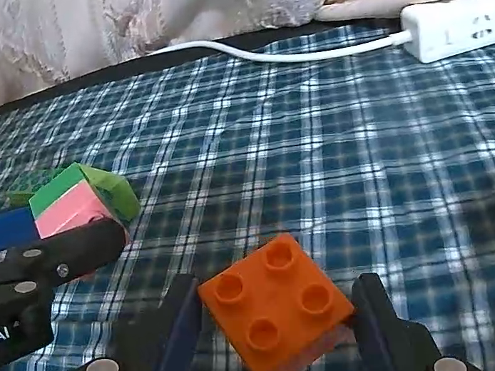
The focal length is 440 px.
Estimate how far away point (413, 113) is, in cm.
30.0
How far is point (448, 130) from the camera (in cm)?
27.7
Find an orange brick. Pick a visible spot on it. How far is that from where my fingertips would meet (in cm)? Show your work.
Where the fingertips would meet: pixel (284, 295), depth ~ 12.9 cm
Orange brick: pixel (275, 305), depth ~ 10.8 cm
Ahead = object depth - fingertip depth = 10.8 - 12.9 = -2.1 cm
Right of the fingertips ~ -0.2 cm
Down from the fingertips ~ -0.4 cm
Total distance = sqrt(ahead**2 + right**2 + down**2) = sqrt((-2.1)**2 + (-0.2)**2 + (-0.4)**2) = 2.1 cm
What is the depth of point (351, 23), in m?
0.418
